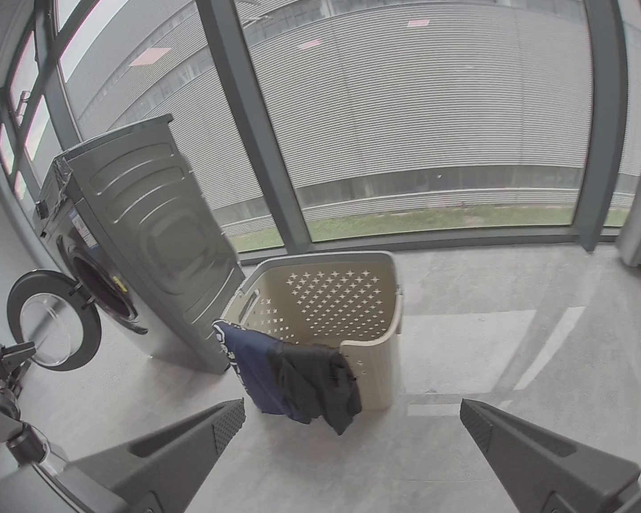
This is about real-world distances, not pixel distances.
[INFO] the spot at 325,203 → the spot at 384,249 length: 36.8 cm
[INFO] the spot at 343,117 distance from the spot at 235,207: 74.2 cm
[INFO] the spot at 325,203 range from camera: 114.3 cm
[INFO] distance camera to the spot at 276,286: 64.9 cm
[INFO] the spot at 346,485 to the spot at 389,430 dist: 17.7 cm
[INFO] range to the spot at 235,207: 127.7 cm
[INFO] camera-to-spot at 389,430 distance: 47.1 cm
